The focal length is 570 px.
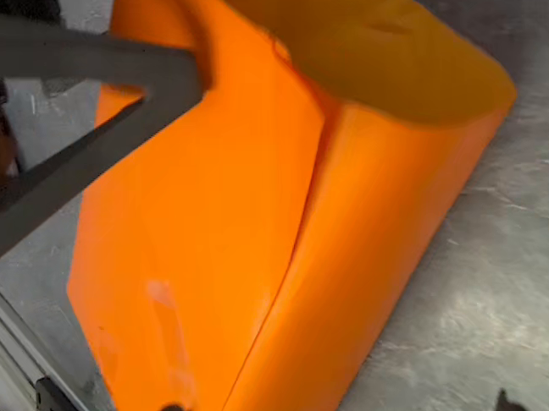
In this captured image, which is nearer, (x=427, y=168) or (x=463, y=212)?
(x=427, y=168)

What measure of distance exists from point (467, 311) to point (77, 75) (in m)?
0.159

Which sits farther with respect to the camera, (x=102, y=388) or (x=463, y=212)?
(x=102, y=388)

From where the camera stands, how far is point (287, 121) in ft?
0.496

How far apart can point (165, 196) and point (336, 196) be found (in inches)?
2.97

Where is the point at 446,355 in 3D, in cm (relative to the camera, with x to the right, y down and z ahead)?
(7.0, 5.5, 23.4)

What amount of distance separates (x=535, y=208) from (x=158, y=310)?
0.464 ft

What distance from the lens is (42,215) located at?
6.71 inches

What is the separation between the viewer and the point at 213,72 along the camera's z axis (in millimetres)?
168

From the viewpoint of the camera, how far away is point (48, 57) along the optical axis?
15.0 cm

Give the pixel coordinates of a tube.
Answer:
(310, 8)

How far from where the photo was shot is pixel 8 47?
0.479ft

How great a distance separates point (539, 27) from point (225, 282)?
12.9 cm

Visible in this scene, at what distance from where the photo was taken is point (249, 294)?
18.3 centimetres

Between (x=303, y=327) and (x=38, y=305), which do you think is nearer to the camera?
(x=303, y=327)

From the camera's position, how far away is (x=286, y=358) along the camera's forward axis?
0.638ft

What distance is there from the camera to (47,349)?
0.620 m

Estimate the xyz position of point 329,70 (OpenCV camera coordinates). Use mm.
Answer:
(15, -34, 147)
